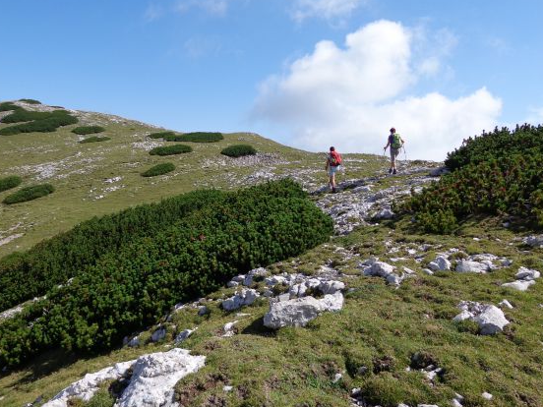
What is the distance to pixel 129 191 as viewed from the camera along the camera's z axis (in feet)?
94.9

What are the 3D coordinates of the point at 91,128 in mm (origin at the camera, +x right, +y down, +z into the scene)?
(-23415, -9820, 50876)

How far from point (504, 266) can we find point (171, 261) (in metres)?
9.38

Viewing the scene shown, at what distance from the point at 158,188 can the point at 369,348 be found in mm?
24736

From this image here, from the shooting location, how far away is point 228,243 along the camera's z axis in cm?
1260

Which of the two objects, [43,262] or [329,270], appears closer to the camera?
[329,270]

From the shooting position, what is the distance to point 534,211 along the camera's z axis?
39.6 feet

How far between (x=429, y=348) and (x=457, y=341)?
2.16ft

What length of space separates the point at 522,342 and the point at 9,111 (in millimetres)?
72547

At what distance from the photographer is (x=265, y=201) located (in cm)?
1626

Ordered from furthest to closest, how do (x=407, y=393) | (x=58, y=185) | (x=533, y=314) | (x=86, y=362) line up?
1. (x=58, y=185)
2. (x=86, y=362)
3. (x=533, y=314)
4. (x=407, y=393)

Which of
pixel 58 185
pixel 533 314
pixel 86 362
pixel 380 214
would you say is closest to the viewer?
pixel 533 314

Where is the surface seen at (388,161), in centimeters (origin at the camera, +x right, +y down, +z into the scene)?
(989, -354, 3206)

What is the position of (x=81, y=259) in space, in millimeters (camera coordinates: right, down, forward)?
(-7992, 2342, 16348)

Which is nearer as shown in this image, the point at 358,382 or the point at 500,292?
the point at 358,382

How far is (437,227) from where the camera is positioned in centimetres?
1277

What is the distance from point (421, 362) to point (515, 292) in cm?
350

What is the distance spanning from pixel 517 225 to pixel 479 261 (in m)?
3.45

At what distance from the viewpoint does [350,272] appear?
34.2ft

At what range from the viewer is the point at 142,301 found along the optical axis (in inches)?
422

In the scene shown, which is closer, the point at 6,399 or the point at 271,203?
the point at 6,399

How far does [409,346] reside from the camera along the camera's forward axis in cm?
671

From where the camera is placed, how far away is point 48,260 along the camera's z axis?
52.6ft
